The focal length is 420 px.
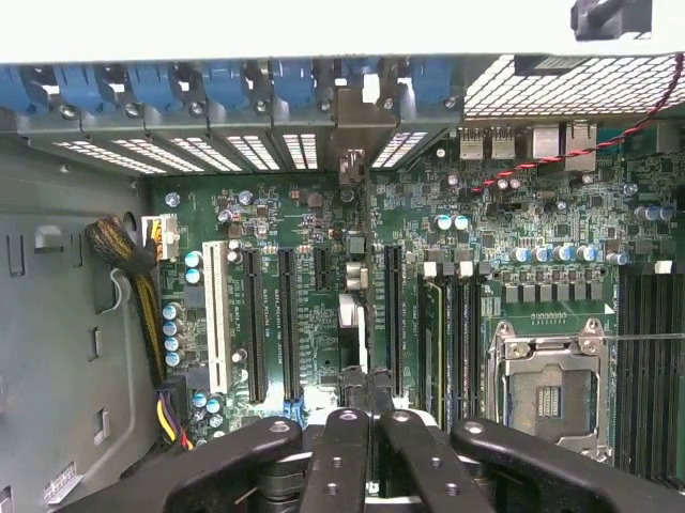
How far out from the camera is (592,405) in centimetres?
25.8

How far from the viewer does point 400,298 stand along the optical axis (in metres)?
0.24

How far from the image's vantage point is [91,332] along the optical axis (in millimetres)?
186

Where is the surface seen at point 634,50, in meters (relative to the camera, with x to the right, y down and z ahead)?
(0.069, -0.050, 0.098)

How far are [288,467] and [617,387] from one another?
0.806ft

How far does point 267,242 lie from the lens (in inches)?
9.64

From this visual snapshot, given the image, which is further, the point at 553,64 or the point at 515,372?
the point at 515,372

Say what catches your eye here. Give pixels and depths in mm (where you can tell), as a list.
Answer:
- processor socket (547, 394): 255 mm
- gpu (353, 278)

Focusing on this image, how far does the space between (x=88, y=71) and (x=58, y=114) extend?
0.03 metres

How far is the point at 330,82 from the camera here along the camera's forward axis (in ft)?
0.42

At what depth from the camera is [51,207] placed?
0.525ft

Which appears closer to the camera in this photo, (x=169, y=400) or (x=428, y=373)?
(x=169, y=400)

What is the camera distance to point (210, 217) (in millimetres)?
242

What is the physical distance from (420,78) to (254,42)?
0.165 ft

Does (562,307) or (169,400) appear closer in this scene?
(169,400)

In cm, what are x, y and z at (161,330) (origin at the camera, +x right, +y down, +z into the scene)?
(-10.3, 3.9, 24.0)

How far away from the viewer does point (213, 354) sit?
0.24m

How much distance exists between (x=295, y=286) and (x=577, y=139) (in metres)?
0.17
